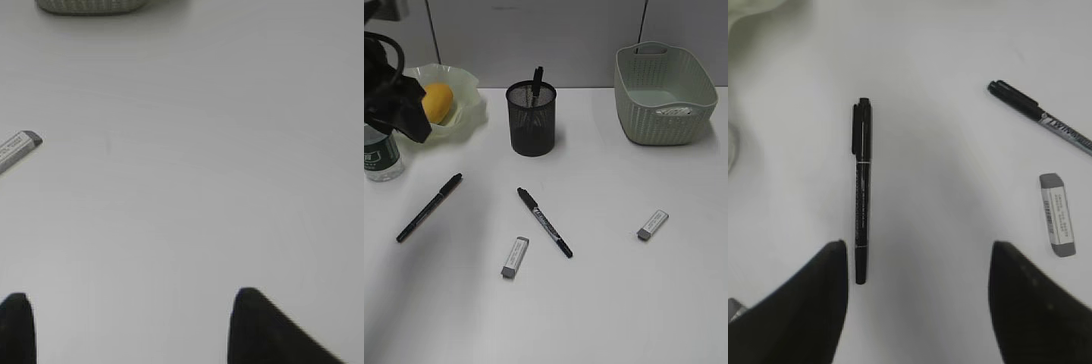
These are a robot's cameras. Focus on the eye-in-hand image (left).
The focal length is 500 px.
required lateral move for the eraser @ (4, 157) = left
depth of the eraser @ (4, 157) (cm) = 40.8
